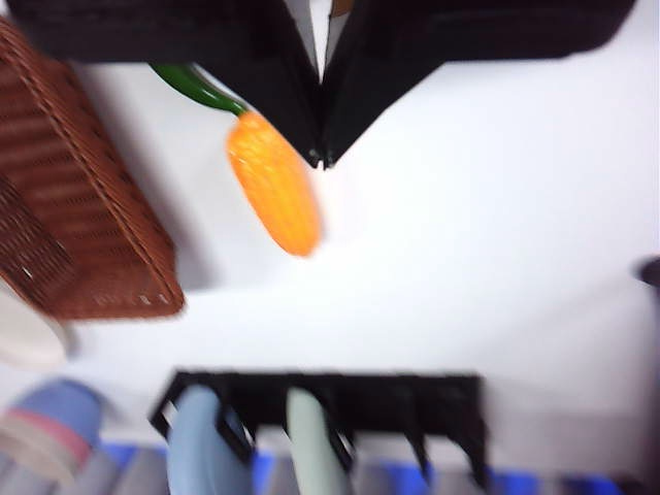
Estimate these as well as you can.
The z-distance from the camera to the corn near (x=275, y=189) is 14 in.
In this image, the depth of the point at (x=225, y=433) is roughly 23 in.
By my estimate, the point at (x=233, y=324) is 22 in from the camera.
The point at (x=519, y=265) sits 16 in from the camera.
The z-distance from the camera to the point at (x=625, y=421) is 20 in.
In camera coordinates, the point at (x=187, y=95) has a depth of 14 in.
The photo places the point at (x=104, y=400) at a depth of 31 in.
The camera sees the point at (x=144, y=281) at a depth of 19 in.
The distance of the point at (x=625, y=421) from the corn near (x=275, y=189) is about 18 in.
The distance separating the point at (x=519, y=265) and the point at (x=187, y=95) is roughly 12 in.
